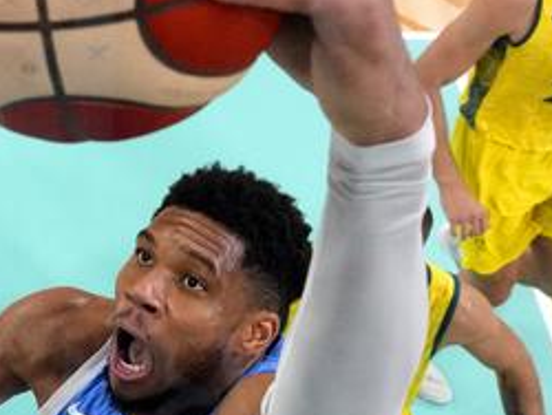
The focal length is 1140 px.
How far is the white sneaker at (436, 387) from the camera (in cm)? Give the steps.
Opposite edges: (434, 363), (434, 405)
Actual size across the view ≈ 13.7 cm
Apparent size = 405 - 363 = 42 px
Distance = focal length · actual size / apparent size = 1140 · 13.7 / 42 = 371.9 cm
